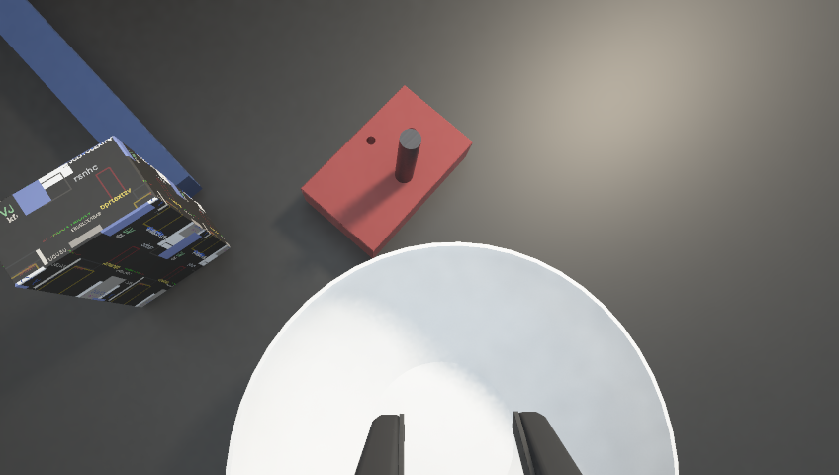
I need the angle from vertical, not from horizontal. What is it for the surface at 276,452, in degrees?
42
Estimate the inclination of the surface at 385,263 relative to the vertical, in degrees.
12
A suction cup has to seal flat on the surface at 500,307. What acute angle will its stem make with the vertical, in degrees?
40
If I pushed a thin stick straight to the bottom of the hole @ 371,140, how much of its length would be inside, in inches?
0.2
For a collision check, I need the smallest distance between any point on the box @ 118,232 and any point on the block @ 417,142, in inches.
2.2
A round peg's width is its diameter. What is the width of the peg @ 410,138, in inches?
0.5
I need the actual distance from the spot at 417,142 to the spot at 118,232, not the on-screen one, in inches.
5.7
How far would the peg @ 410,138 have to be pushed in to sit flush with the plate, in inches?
2.1
